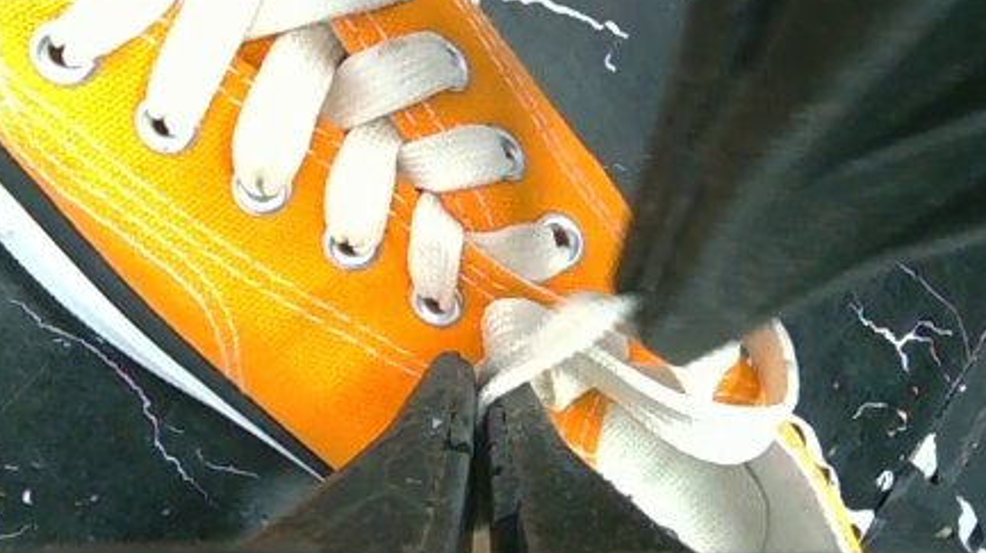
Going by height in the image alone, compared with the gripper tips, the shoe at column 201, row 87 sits higher.
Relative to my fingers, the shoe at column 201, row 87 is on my left.
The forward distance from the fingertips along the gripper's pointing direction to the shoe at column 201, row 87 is 0.030 meters.
